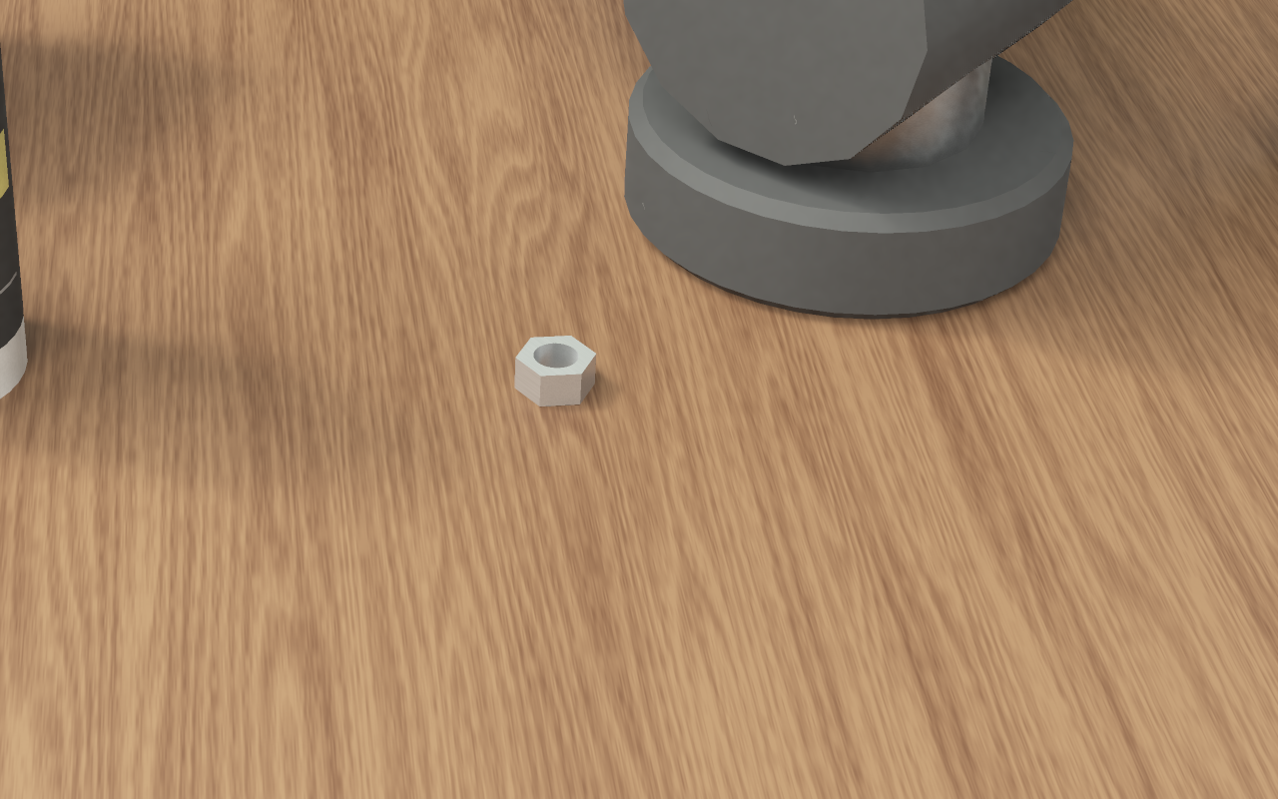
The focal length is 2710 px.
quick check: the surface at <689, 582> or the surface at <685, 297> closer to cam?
the surface at <689, 582>
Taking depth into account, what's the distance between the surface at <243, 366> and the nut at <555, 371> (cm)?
approx. 8.7 centimetres
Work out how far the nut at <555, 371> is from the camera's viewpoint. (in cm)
approx. 72.9 centimetres
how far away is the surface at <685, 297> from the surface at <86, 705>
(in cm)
approx. 23.6 centimetres
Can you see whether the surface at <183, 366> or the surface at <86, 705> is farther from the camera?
the surface at <183, 366>
